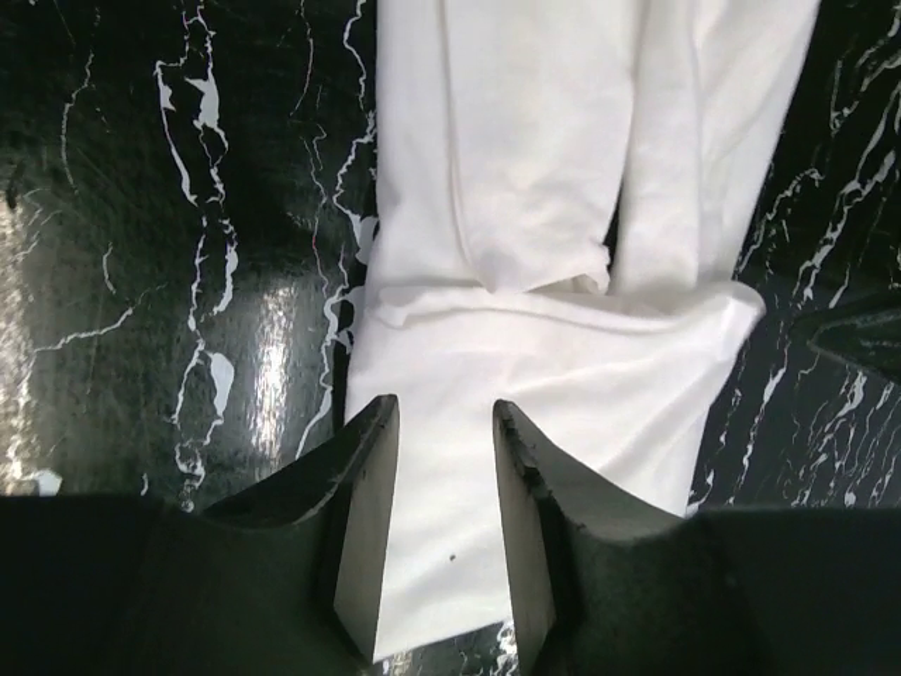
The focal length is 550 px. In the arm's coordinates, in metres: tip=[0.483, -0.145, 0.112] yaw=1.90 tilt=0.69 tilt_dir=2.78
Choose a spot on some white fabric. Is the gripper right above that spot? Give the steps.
White fabric: at (527, 109)
Where the gripper would land: (341, 317)
Error right in the image ~ 0.075 m
Error up in the image ~ 0.082 m
Image right, in the arm's axes = (cos(yaw), sin(yaw)) = (cos(1.90), sin(1.90)) = (-0.323, 0.946)
Image up, in the arm's axes = (-sin(yaw), cos(yaw)) = (-0.946, -0.323)
Move = error right * image right + error up * image up = 0.075 * (-0.323, 0.946) + 0.082 * (-0.946, -0.323) = (-0.102, 0.044) m
Target = tip + move = (0.483, -0.145) + (-0.102, 0.044) = (0.381, -0.101) m
Distance to move = sqrt((-0.102)**2 + 0.044**2) = 0.111 m
Lined up (within 0.02 m)? 0.111 >= 0.02, so no
